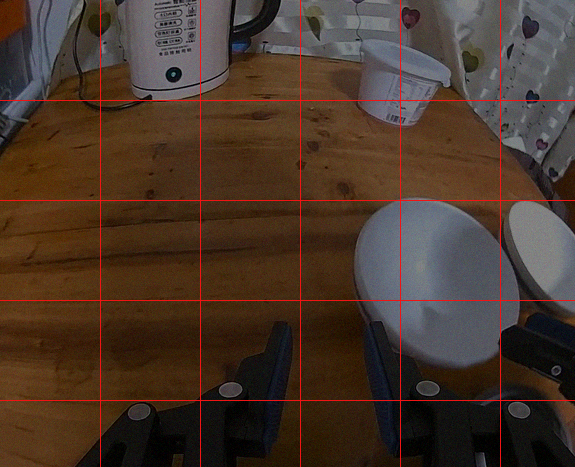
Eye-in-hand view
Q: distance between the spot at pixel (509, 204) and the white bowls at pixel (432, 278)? 8.9 inches
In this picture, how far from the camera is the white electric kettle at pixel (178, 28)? 11.0 inches
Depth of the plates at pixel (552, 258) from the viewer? 8.2 inches
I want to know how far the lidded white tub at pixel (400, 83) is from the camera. 12.1 inches
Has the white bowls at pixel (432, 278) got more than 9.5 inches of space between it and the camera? no
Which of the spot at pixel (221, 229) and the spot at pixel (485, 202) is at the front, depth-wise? the spot at pixel (221, 229)
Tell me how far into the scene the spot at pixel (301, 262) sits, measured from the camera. 8.8 inches
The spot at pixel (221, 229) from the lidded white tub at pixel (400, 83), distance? 10.1 inches
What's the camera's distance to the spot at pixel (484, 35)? 17.5 inches
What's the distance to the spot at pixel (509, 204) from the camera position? 11.8 inches
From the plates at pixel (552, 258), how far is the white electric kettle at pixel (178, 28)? 18.2 inches
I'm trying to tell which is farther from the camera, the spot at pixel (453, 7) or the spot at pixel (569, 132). the spot at pixel (569, 132)
